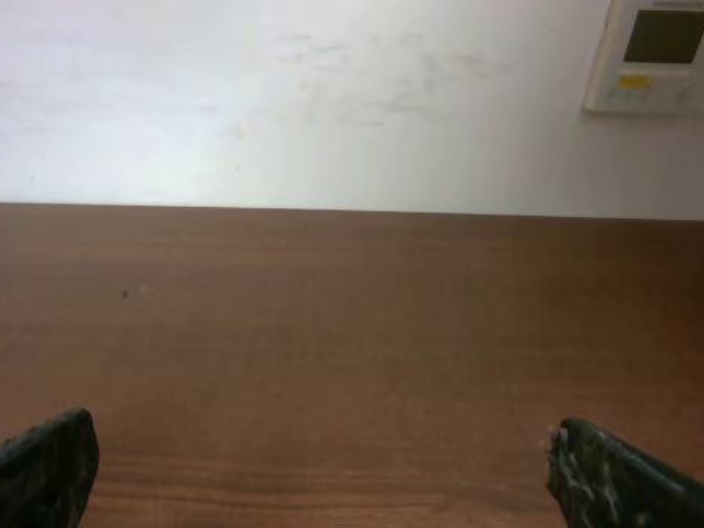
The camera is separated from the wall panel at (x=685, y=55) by 21.5 inches.
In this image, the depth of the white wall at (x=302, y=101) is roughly 22.0 inches.
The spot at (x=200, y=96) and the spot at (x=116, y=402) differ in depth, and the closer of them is the spot at (x=116, y=402).
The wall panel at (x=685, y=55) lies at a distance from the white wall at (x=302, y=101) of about 17.0 inches.
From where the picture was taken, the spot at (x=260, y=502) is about 10.4 inches away.
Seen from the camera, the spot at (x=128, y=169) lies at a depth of 23.0 inches.
